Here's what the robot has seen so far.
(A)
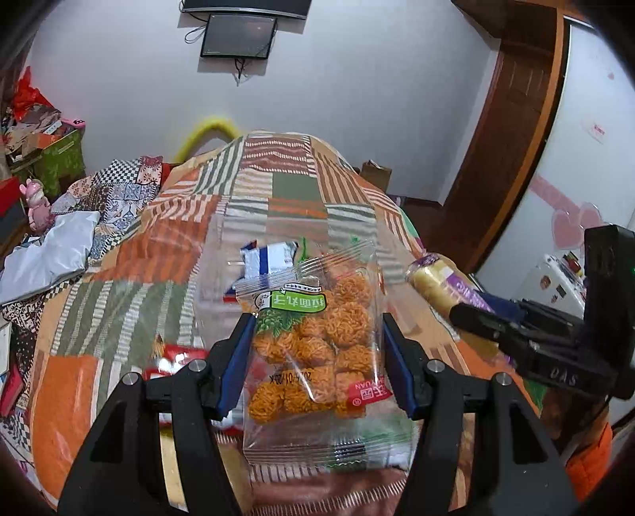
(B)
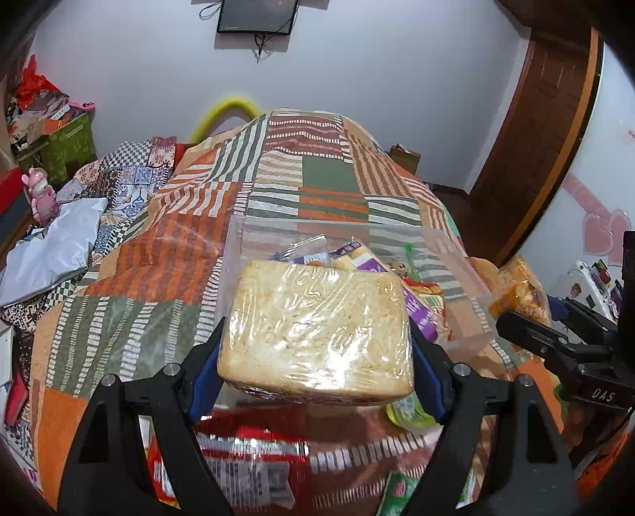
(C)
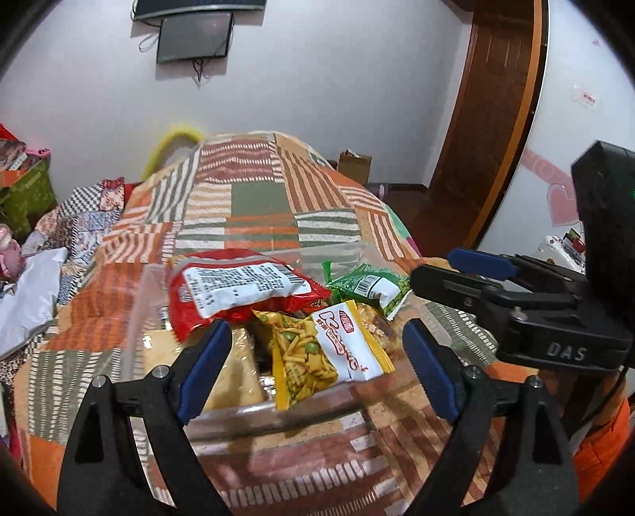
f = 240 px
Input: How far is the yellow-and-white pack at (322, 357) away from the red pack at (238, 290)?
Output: About 0.065 m
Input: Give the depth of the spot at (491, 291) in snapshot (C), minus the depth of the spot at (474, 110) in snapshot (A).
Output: -1.533 m
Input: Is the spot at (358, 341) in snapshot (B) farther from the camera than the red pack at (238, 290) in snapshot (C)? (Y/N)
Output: N
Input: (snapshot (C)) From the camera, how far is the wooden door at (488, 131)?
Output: About 1.378 m
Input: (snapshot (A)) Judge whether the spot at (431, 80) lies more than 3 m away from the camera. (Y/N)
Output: N
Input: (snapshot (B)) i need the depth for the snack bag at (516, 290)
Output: About 0.119 m
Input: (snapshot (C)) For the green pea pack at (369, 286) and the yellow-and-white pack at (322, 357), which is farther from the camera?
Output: The green pea pack
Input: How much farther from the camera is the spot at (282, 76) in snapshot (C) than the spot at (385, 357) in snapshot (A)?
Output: 1.048 m
